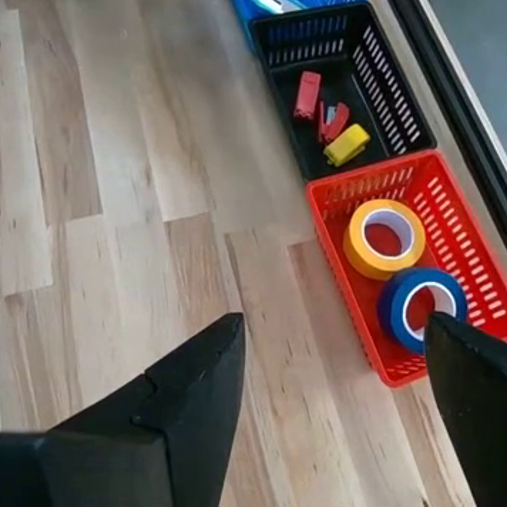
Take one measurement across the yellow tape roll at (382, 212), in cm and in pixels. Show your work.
Physical size ≈ 6.0 cm
Opposite edges: (365, 202), (399, 270)
Apparent size = sqrt((399 - 365)^2 + (270 - 202)^2) = 76 px
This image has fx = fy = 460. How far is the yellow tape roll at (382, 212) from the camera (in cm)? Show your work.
Distance from the camera = focal length * physical size / apparent size = 460 * 6.0 / 76 = 36.3 cm
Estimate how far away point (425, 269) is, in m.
0.335
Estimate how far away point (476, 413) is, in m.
0.082
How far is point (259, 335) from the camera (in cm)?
35.0
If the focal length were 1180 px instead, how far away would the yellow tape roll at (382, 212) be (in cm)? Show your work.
Distance from the camera = focal length * physical size / apparent size = 1180 * 6.0 / 76 = 93.2 cm
